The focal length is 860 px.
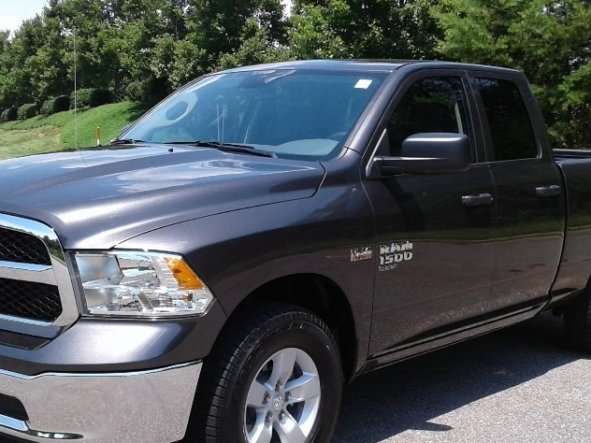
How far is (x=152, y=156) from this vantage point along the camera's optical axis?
4118mm

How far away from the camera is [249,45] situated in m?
33.2

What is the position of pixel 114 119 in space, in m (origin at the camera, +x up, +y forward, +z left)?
(5.36, 44.83, 9.47)

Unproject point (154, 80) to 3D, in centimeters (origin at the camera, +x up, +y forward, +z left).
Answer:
(686, 4183, 686)

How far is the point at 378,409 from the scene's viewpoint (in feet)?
15.9

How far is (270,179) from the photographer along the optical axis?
12.2 feet

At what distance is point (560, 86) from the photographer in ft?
40.6

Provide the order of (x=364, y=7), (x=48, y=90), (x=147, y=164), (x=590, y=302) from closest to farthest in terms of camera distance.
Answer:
(x=147, y=164), (x=590, y=302), (x=364, y=7), (x=48, y=90)

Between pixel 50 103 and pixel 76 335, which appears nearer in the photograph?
pixel 76 335

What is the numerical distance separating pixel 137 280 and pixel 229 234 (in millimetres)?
420

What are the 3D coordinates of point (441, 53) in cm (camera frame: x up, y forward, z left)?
(291, 1505, -253)

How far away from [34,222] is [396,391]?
2.76 m

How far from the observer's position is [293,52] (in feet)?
76.0

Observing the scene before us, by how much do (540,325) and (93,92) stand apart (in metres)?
50.8

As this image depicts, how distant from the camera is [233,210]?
347 cm

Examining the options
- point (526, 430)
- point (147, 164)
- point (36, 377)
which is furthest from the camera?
point (526, 430)

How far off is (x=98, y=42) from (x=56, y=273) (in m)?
47.1

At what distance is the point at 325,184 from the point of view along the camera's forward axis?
3.89 meters

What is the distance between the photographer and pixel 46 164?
3943mm

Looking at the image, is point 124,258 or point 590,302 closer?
point 124,258

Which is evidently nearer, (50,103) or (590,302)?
(590,302)

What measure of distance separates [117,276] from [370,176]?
1436mm

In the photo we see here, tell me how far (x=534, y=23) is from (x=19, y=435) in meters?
11.1
